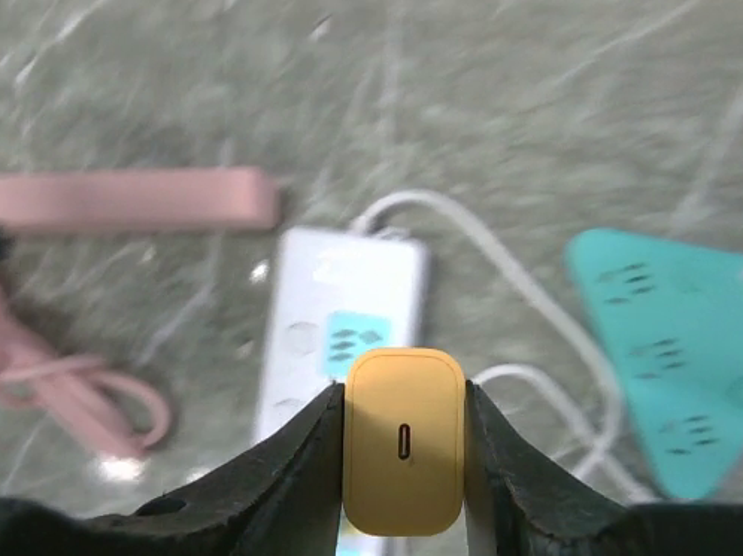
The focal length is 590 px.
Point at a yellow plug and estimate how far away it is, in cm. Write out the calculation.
Location: (405, 424)
Edges: (404, 349), (404, 535)
Apparent span = 535 − 349 = 186 px
Real span ≈ 4.2 cm
Distance from the camera = focal length × real span ÷ apparent span = 590 × 4.2 ÷ 186 = 13.3 cm
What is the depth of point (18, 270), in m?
0.361
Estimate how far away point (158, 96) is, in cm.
35.7
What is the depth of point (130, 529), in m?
0.063
